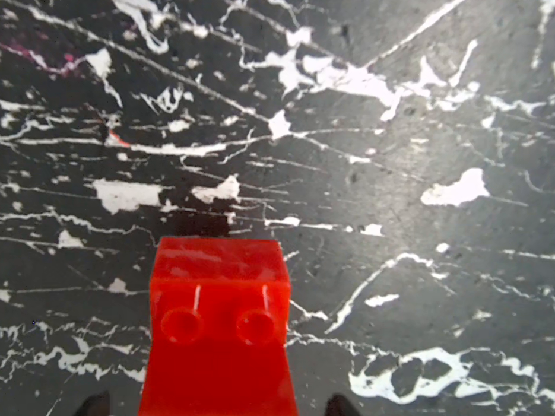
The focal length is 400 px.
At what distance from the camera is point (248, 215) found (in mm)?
126

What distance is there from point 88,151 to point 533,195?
138mm

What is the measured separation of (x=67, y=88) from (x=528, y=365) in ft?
0.606

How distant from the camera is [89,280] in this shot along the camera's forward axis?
12.6cm

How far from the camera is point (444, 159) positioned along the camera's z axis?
0.128 meters

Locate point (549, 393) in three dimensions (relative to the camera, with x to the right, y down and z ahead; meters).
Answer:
(0.103, 0.066, 0.174)

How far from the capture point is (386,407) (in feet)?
0.546

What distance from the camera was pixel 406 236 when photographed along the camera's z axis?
0.450ft

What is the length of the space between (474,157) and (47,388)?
16.5cm

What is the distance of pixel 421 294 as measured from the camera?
14.7 centimetres

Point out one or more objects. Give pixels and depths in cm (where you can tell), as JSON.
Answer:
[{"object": "red lego", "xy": [221, 387]}, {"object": "black marble table", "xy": [464, 275], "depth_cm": 14.6}]

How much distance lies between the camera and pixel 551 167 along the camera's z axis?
0.442 feet

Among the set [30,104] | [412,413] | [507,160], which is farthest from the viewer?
[412,413]

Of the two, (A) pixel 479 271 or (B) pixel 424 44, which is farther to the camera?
(A) pixel 479 271

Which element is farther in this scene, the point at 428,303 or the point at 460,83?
the point at 428,303

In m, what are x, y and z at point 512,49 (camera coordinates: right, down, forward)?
(0.063, -0.041, 0.118)

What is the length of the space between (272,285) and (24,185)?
0.081 meters

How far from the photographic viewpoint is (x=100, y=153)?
11.1cm
